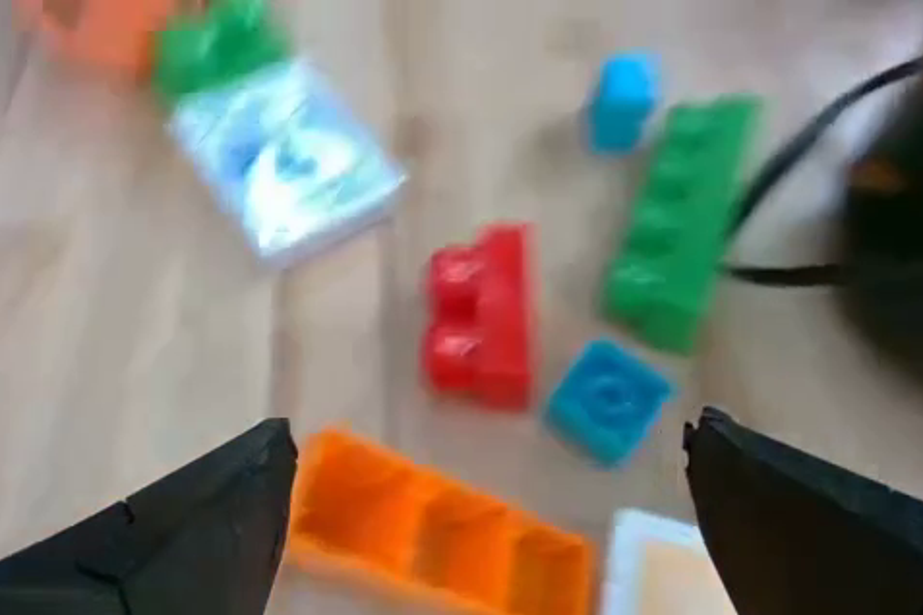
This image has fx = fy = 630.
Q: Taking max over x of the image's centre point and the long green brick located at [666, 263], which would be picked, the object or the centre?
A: The object
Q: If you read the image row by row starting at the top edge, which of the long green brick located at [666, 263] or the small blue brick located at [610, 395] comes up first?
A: The long green brick
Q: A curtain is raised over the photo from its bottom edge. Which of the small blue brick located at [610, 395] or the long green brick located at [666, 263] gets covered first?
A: The small blue brick
